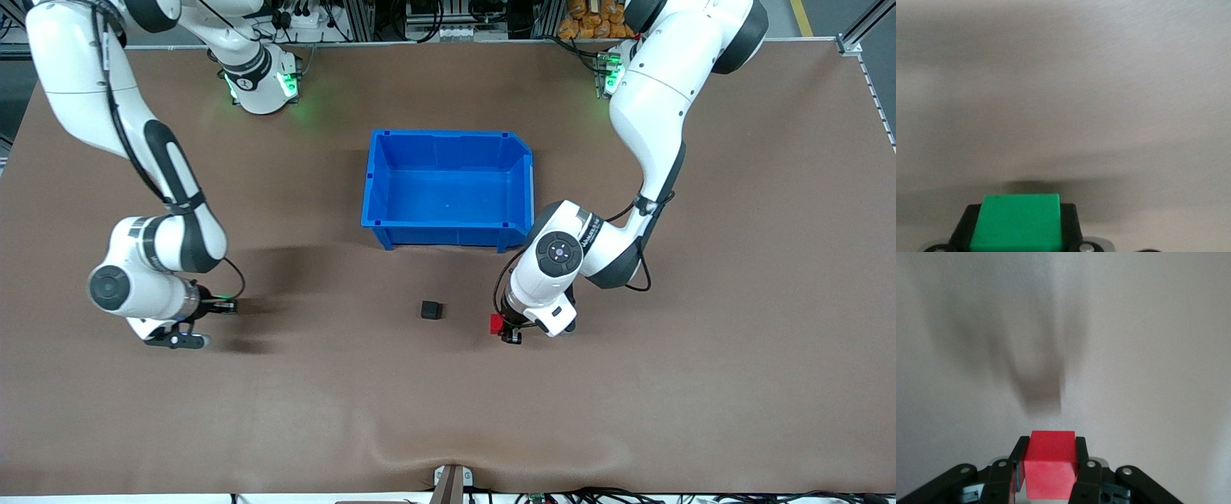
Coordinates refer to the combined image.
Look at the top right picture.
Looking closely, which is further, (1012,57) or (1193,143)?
(1193,143)

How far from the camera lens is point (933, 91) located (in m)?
0.15

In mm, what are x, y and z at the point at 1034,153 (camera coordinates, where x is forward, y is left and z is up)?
(169, 15, -13)

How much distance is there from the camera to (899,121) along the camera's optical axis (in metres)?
0.16

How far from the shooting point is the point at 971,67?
152 millimetres

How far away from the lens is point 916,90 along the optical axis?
154mm

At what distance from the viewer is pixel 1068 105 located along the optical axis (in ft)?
0.53

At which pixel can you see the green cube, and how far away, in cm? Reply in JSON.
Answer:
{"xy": [1016, 246], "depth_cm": 12.7}

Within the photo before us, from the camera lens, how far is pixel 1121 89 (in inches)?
6.34

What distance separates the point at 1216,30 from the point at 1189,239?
11.1cm

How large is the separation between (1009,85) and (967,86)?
0.063 ft

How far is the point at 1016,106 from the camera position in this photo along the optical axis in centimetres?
16.0

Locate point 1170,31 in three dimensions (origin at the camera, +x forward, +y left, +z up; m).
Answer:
(0.153, -0.048, 0.043)

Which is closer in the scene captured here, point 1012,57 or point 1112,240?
point 1012,57

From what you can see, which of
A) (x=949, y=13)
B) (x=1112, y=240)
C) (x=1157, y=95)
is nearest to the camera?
(x=949, y=13)

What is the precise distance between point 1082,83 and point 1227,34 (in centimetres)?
7.0

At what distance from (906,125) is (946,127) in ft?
0.07

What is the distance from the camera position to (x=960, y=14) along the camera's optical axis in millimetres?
144
